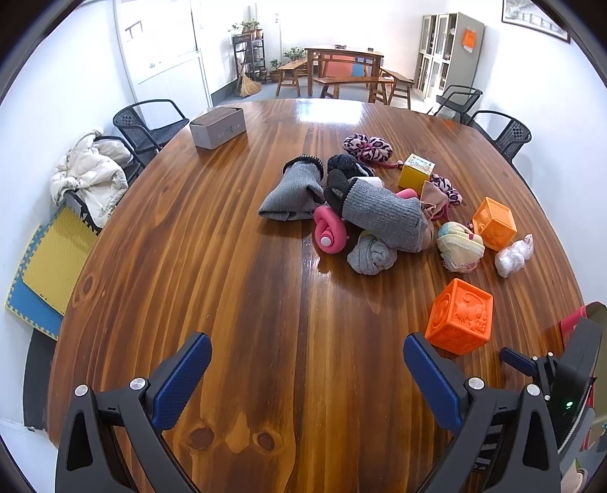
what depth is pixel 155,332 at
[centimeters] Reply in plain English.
Measured from the camera, pixel 155,332 is 21.7 centimeters away.
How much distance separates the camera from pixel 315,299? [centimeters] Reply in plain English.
The camera is separated from pixel 315,299 by 24.2 centimeters.
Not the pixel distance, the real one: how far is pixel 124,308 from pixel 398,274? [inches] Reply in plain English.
The straight-line distance between pixel 124,308 and pixel 398,274 is 13.7 inches.
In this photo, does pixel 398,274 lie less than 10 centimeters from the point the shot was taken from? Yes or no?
No.
